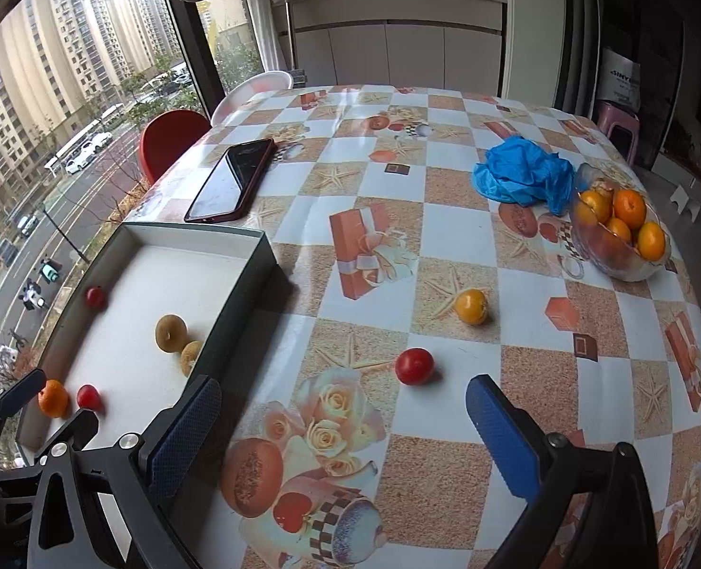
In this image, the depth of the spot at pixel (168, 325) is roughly 18.2 centimeters.
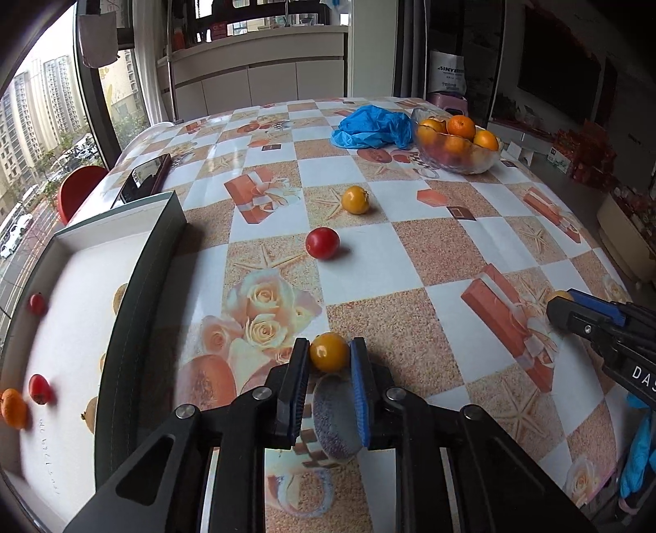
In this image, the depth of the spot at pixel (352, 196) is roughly 19.0 centimeters.
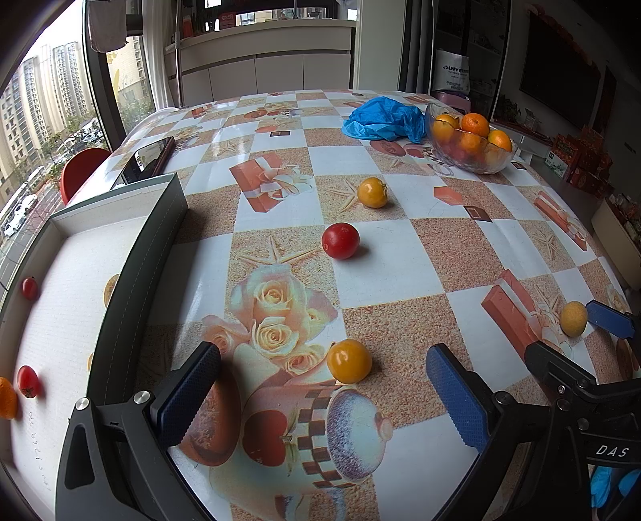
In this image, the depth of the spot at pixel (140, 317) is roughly 11.4 centimeters.
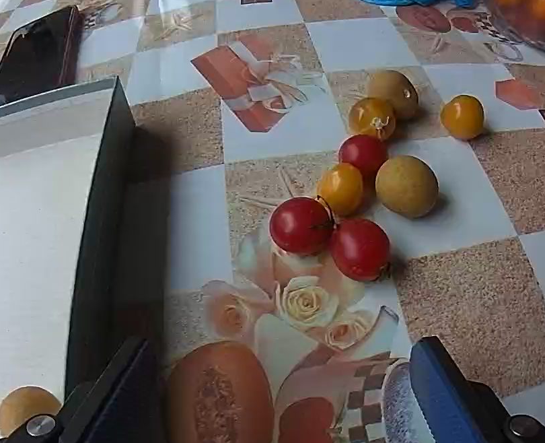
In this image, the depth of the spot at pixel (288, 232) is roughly 16.0 centimeters.
